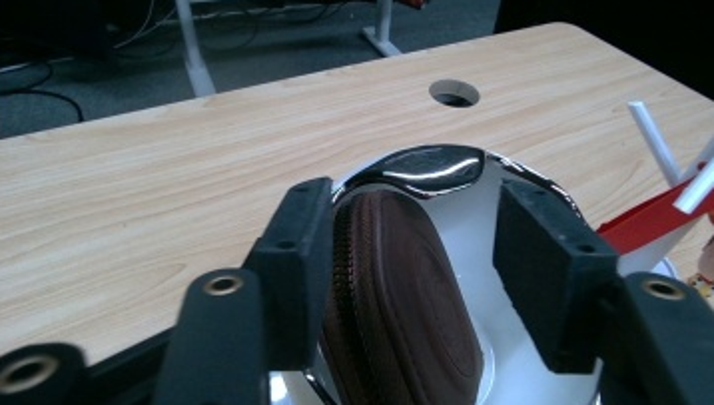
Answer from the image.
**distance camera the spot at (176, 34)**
Approx. 72.0 inches.

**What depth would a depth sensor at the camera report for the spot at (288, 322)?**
Approx. 3.0 inches.

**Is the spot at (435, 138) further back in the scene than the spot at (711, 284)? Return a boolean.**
True

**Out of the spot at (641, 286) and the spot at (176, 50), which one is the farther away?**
The spot at (176, 50).

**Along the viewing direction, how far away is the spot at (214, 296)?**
Approx. 2.6 inches.

